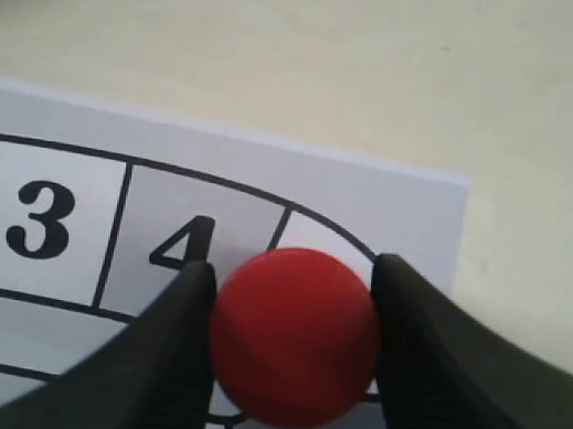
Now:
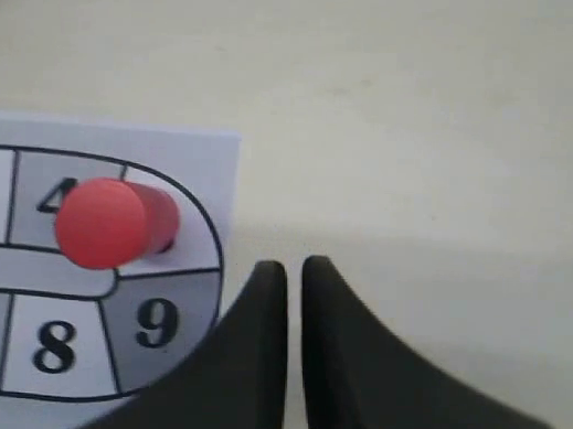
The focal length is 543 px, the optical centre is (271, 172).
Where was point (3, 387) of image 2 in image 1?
out of view
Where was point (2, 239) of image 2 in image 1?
[90, 301]
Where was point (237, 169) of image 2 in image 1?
[468, 239]
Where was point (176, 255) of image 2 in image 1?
hidden
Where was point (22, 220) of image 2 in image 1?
[120, 272]
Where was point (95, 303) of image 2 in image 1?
[223, 427]
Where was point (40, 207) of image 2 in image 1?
[154, 258]
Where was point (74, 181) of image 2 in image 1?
[212, 223]
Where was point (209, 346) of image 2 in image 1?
on the gripper
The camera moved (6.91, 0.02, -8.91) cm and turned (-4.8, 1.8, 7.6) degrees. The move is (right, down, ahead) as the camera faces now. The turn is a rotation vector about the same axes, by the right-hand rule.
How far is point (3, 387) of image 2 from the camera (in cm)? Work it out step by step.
In image 1: out of view, so can't triangulate
Estimated depth: about 24.6 cm
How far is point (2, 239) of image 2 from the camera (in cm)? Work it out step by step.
In image 1: (90, 301)
Lens distortion: small
Corrected for the turn = (90, 301) rotated by (4.8, -1.8, -7.6) degrees = (90, 279)
Parallax in x = 90 - 2 = 88 px
Pixels from centre = 90 - 271 = -181 px
Depth = (focal length * move right - pixels from centre * move ahead) / parallax = (543 * 6.91 - (-181) * (-8.91)) / 88 = (3752.13 - 1612.71) / 88 = 2139.42 / 88 = 24.3 cm
